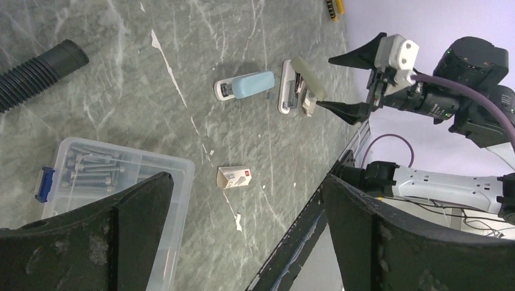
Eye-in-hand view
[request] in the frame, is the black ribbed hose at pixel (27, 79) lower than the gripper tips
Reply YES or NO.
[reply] NO
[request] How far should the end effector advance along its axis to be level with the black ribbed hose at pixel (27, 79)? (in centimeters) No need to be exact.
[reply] 9 centimeters
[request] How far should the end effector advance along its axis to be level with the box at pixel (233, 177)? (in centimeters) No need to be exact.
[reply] 13 centimeters
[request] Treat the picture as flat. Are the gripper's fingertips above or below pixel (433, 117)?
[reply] below
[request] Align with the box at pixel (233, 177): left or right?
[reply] left
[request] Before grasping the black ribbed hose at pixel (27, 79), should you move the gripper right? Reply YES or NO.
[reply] NO
